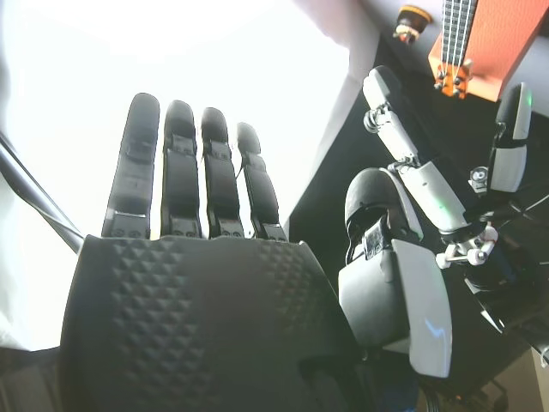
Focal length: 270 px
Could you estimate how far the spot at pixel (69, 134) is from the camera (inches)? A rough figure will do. about 14 inches
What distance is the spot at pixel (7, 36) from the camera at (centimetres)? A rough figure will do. about 28 centimetres
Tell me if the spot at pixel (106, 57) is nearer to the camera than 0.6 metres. yep
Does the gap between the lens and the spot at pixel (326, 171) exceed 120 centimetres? nope
